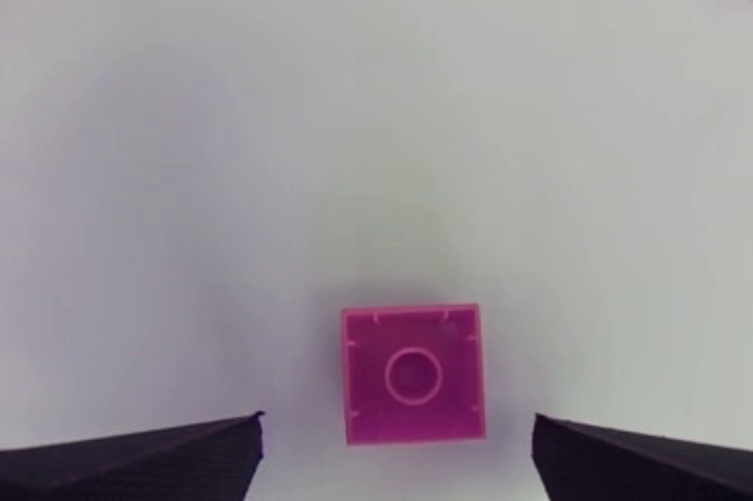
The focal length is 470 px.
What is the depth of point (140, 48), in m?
0.141
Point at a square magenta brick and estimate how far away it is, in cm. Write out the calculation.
Position in the image: (410, 344)
Edges: (345, 377), (482, 371)
Apparent size = √((482 − 345)² + (377 − 371)²) = 137 px
Real size ≈ 3.2 cm
Depth = focal length × real size / apparent size = 470 × 3.2 / 137 = 11.0 cm
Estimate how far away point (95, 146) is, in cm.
13.6
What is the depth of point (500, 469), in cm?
12.4
